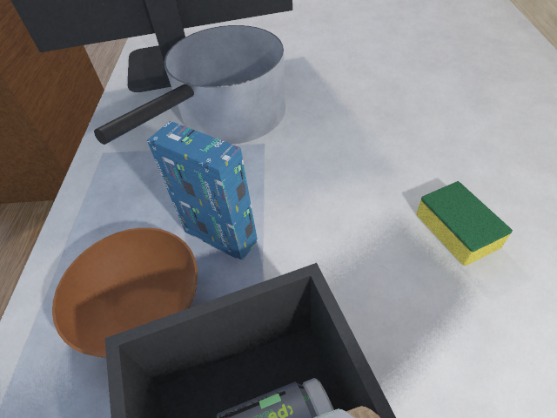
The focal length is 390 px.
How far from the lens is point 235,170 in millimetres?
421

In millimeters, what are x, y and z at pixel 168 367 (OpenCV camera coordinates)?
(-112, 161, 401)

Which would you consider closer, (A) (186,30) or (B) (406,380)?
(B) (406,380)

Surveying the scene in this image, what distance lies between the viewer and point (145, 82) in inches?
31.89

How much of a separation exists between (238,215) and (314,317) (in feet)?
0.479

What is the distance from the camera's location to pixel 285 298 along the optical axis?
0.383 meters

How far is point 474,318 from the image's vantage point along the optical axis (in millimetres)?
457

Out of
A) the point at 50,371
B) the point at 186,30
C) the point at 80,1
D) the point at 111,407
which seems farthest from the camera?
the point at 186,30

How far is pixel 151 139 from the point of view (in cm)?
43.0

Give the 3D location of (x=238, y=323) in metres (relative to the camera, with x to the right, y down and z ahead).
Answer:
(-0.040, 0.112, 0.385)

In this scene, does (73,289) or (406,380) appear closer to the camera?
(406,380)

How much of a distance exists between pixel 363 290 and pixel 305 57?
561 millimetres

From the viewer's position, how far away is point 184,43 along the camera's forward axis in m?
0.702

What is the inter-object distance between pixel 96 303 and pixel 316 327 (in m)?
0.273

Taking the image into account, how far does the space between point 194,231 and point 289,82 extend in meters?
0.407

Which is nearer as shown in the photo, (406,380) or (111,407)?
(111,407)

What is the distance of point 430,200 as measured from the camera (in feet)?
1.717

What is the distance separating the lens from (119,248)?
0.510 meters

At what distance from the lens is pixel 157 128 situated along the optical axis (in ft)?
2.379

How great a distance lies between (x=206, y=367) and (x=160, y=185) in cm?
30.5

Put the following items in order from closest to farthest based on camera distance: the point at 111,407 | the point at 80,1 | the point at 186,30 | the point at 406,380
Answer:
the point at 111,407, the point at 406,380, the point at 80,1, the point at 186,30

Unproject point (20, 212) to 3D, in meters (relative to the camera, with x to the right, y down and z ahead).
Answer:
(-1.135, 0.013, 1.728)

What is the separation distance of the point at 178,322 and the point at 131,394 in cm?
6.8
